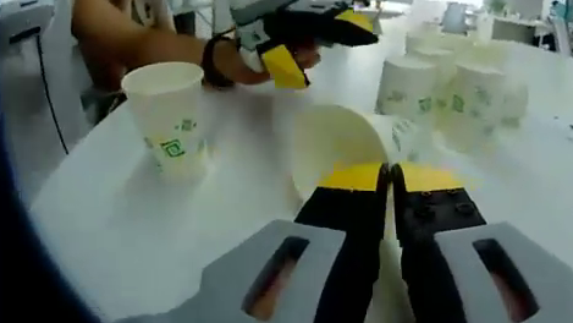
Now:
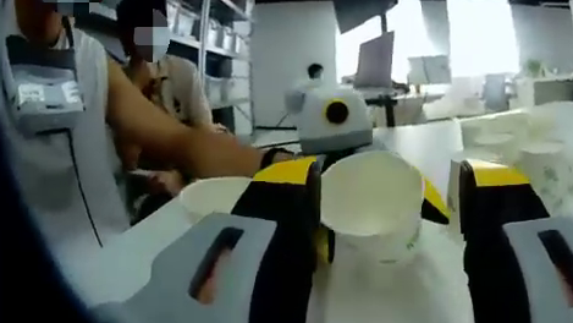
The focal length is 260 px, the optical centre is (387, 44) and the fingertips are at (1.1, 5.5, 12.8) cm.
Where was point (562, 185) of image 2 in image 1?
[494, 112]
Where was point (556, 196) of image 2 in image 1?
[486, 121]
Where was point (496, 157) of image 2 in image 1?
[429, 66]
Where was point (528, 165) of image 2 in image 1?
[461, 83]
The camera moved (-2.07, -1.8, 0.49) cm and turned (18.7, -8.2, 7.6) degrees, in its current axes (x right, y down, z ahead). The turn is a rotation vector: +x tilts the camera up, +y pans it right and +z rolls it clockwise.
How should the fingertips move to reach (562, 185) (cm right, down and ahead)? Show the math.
Match in image 1: (494, 112)
Lens distortion: too large to triangulate
Estimated depth: about 17.8 cm
Right of the camera: about 16.7 cm
Down from the camera: about 13.5 cm
From the fingertips = (right, down, depth) - fingertips = (16.7, 13.5, 17.8) - (1.1, 5.5, 12.8) = (15.6, 8.0, 5.0) cm
Is that point where the fingertips would close? no
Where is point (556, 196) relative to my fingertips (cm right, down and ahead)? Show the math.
Match in image 1: (486, 121)
Lens distortion: too large to triangulate
Estimated depth: about 17.5 cm
Right of the camera: about 16.0 cm
Down from the camera: about 14.4 cm
From the fingertips = (right, down, depth) - fingertips = (16.0, 14.4, 17.5) - (1.1, 5.5, 12.8) = (14.9, 8.9, 4.7) cm
Is that point where the fingertips would close? no
